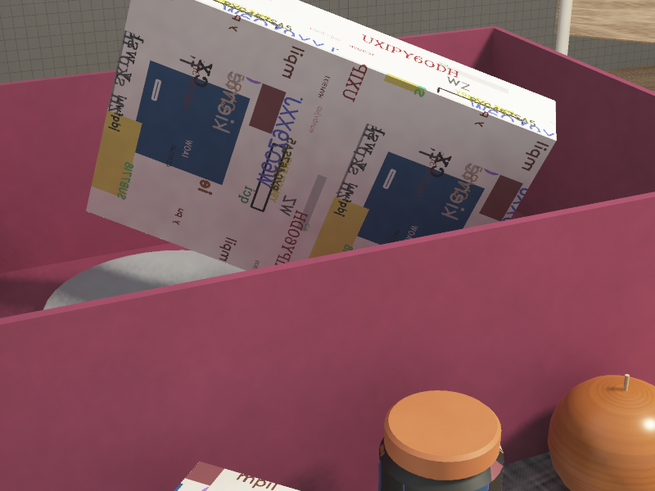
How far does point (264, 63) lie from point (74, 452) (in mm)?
272

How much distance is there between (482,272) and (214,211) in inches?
9.26

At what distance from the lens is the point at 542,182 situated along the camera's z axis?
2.988ft

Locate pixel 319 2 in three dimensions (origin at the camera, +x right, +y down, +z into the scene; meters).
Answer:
(-0.030, -0.931, 3.731)

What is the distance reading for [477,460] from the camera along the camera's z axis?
0.47m

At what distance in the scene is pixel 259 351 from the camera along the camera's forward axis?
20.06 inches

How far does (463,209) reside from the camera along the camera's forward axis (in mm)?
665

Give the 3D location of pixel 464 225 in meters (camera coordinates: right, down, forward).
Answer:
(0.095, -0.014, 0.674)

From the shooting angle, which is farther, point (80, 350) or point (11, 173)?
point (11, 173)

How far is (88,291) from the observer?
2.609 feet

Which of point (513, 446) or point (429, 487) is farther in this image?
point (513, 446)

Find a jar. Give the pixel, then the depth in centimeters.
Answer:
(440, 444), 47.9 centimeters

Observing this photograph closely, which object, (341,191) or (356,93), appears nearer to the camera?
(356,93)

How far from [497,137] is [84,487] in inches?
12.96

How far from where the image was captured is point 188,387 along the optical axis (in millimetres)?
502

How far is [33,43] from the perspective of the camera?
3430mm

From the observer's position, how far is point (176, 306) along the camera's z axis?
0.48 m

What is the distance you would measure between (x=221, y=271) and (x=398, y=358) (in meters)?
0.31
